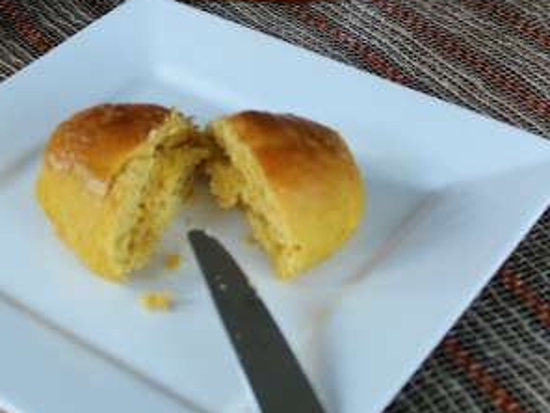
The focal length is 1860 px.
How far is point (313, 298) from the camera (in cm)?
70.3
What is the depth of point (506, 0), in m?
0.927
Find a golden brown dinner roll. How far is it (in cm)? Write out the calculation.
Location: (287, 185)
Endpoints: (227, 118), (340, 244)
Size in the image = sqrt((340 - 227)**2 + (244 - 118)**2) = 169 px
True size ~ 6.5 cm
Distance from the camera = focal length * true size / size in the image = 1860 * 6.5 / 169 = 71.5 cm
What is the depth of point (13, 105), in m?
0.796
